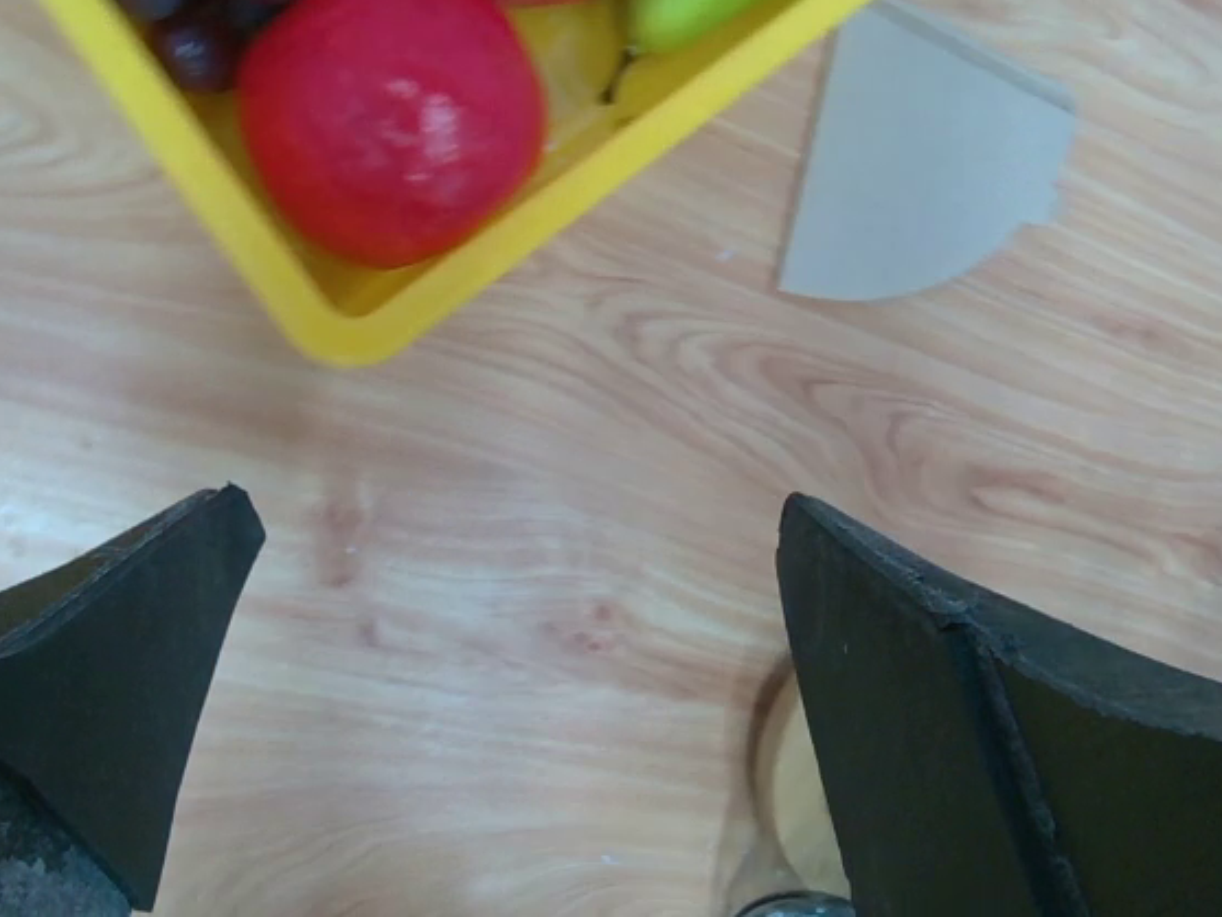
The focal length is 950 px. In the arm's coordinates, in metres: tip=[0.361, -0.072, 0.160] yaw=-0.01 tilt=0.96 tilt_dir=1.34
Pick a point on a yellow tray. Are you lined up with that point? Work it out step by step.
Yellow tray: at (349, 312)
Going straight down, the gripper lands at: (358, 469)
Offset right in the image: about -0.010 m
Offset up in the image: about 0.042 m
Image right, in the arm's axes = (cos(yaw), sin(yaw)) = (cos(-0.01), sin(-0.01)) = (1.000, -0.010)
Image up, in the arm's axes = (-sin(yaw), cos(yaw)) = (0.010, 1.000)
Move = offset right * image right + offset up * image up = -0.010 * (1.000, -0.010) + 0.042 * (0.010, 1.000) = (-0.010, 0.042) m
Goal = tip + move = (0.361, -0.072) + (-0.010, 0.042) = (0.351, -0.030) m
Distance to move = sqrt((-0.010)^2 + 0.042^2) = 0.043 m
Lined up (within 0.02 m)? 0.043 >= 0.02, so no
